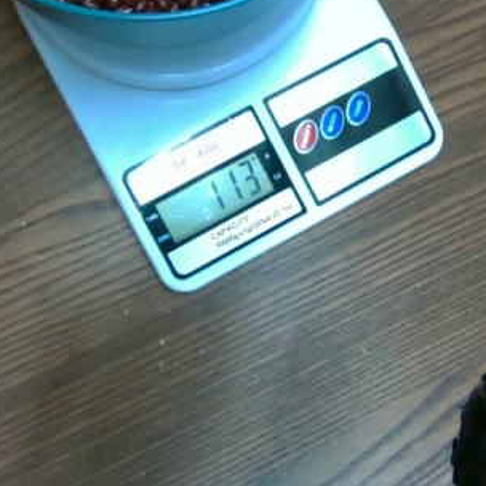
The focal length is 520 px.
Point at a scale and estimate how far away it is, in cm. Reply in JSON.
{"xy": [251, 130], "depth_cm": 23.7}
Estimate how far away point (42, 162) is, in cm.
25.1
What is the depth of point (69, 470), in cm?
24.0
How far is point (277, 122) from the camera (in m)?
0.238
